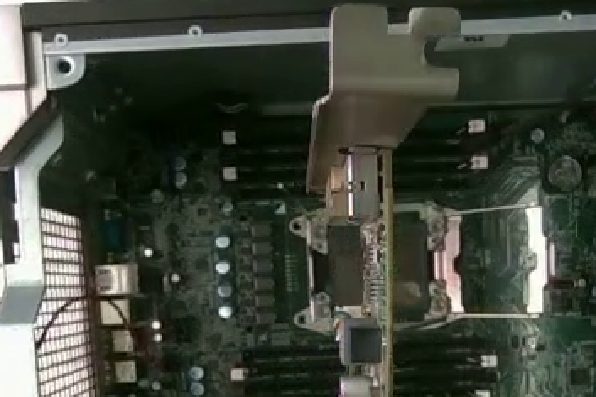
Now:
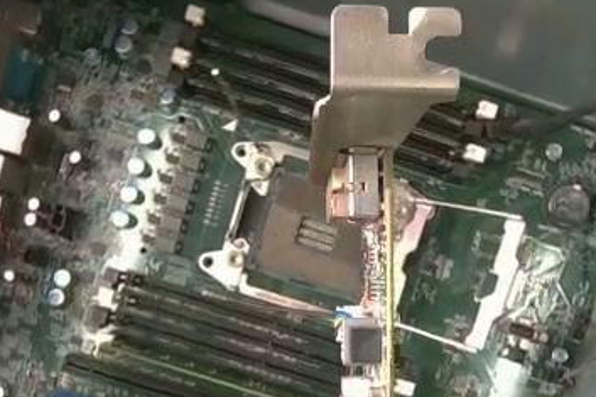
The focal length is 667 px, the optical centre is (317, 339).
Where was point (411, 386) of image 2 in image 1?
[493, 358]
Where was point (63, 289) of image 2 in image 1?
[200, 381]
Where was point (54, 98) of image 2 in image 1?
[140, 238]
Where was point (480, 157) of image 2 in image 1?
[484, 164]
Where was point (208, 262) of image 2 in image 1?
[302, 320]
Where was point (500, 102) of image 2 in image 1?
[485, 114]
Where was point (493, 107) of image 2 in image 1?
[481, 122]
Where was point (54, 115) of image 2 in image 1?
[148, 252]
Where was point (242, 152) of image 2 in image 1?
[297, 226]
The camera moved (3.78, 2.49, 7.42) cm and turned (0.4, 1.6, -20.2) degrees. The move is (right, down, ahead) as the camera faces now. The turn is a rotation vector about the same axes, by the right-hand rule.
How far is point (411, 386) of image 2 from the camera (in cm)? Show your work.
Match in image 1: (493, 358)
Lens distortion: small
Without the rotation = (493, 358) rotated by (-0.4, -1.6, 20.2) degrees = (456, 418)
Disparity in x = 456 - 411 = 45 px
Pixels from centre = 456 - 317 = 139 px
Depth = (focal length * move right - pixels from centre * move ahead) / disparity = (667 * 3.78 - 139 * 7.42) / 45 = (2521.26 - 1031.38) / 45 = 1489.88 / 45 = 33.1 cm
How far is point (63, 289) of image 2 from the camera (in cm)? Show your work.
Match in image 1: (200, 381)
Lens distortion: small
Without the rotation = (200, 381) rotated by (-0.4, -1.6, 20.2) degrees = (173, 339)
Disparity in x = 173 - 63 = 110 px
Pixels from centre = 173 - 317 = -144 px
Depth = (focal length * move right - pixels from centre * move ahead) / disparity = (667 * 3.78 - (-144) * 7.42) / 110 = (2521.26 - (-1068.48)) / 110 = 3589.74 / 110 = 32.6 cm
